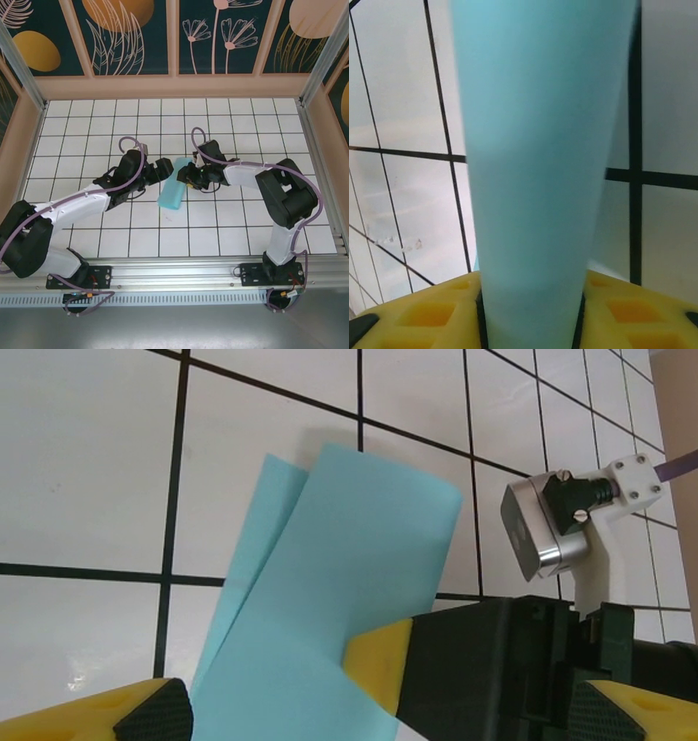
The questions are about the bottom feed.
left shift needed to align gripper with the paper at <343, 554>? yes
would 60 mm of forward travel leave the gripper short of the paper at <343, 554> yes
